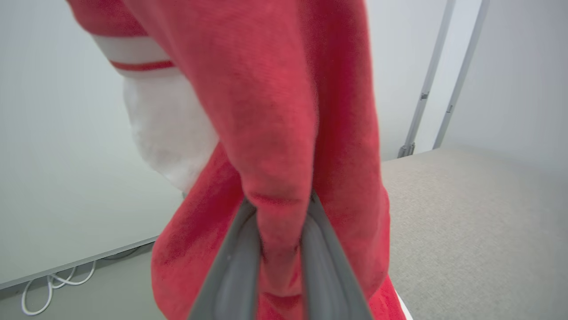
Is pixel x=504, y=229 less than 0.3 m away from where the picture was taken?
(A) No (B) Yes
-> A
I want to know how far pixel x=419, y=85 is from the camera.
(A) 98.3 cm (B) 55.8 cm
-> A
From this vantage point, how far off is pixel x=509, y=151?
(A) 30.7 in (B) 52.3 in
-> A
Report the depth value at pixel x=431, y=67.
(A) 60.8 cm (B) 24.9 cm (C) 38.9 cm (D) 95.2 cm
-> D
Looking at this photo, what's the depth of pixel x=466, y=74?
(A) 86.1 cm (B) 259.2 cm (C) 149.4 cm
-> A
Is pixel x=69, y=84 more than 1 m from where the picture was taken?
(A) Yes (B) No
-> B
